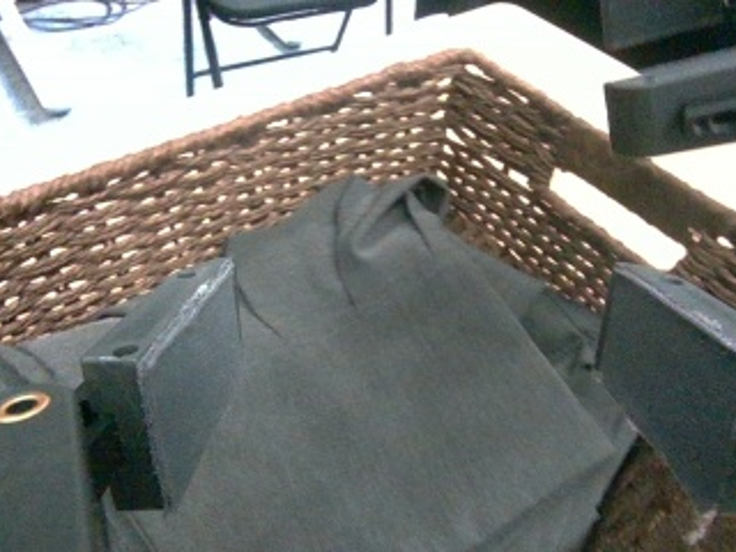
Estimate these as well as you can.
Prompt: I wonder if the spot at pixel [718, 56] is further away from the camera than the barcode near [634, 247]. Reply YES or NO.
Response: The camera can't see the barcode from here.

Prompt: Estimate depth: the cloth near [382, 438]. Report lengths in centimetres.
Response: About 22.6 centimetres from the camera.

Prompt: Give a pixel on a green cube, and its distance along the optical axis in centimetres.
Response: I don't see any green cube in this image.

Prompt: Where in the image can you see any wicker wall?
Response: [233, 173]

